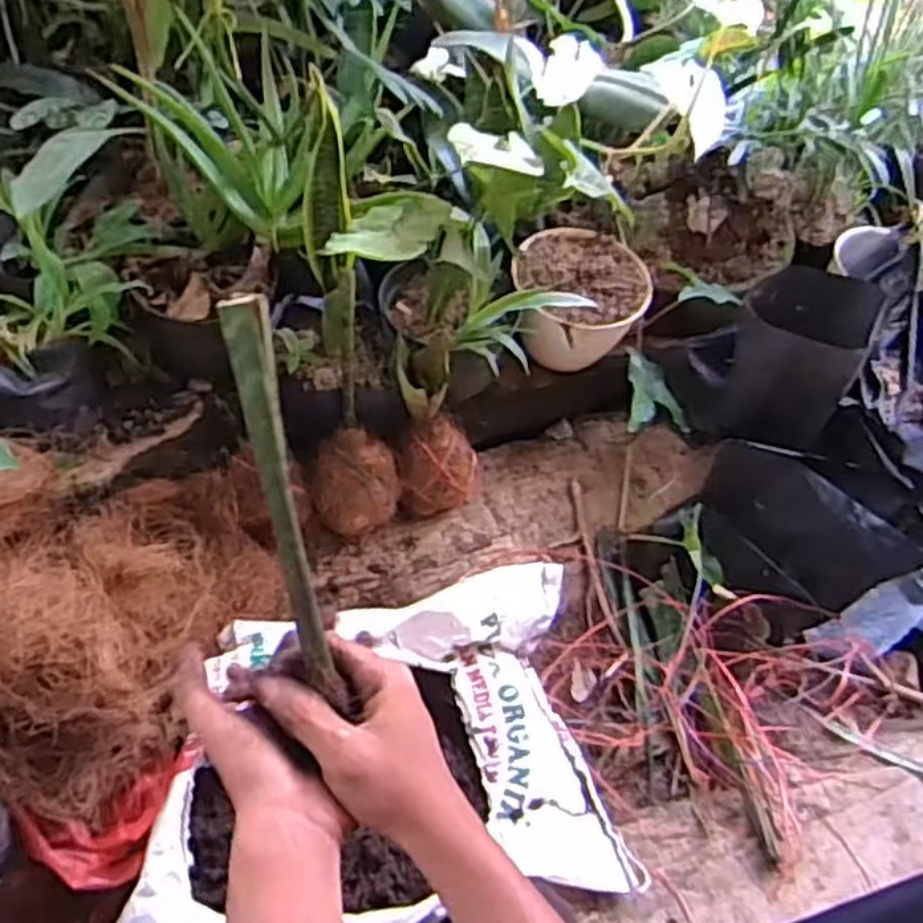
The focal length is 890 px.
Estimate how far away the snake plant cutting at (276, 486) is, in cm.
46.3
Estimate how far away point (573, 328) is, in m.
0.932
